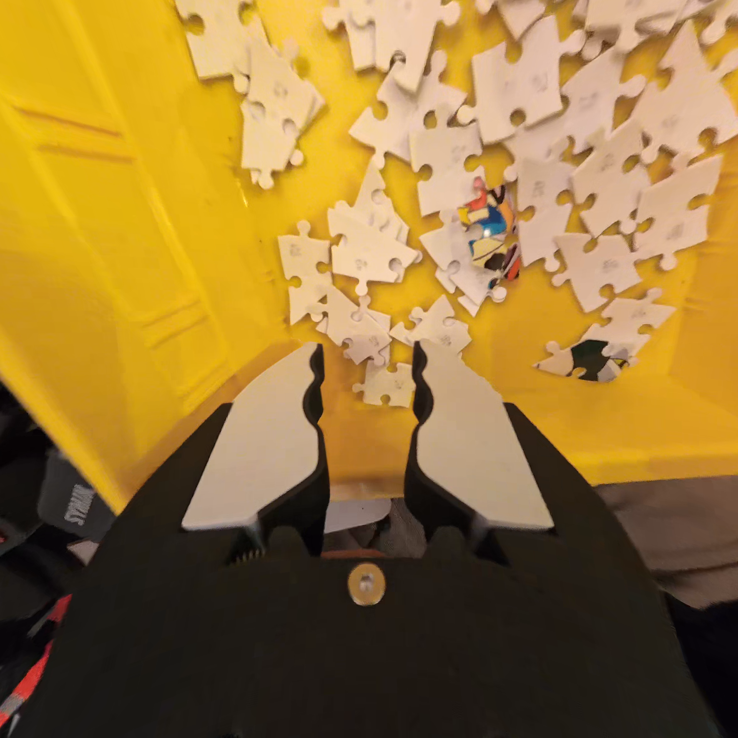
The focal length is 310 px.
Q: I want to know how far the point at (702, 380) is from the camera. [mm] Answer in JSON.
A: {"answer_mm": 135}
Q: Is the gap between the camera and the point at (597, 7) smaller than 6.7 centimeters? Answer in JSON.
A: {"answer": false}
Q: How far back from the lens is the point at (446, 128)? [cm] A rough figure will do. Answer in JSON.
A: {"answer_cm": 11}
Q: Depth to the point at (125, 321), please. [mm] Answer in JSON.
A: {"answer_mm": 81}
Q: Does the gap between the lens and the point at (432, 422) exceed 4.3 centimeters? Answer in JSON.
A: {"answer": true}
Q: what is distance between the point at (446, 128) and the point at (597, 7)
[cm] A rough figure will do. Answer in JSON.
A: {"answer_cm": 5}
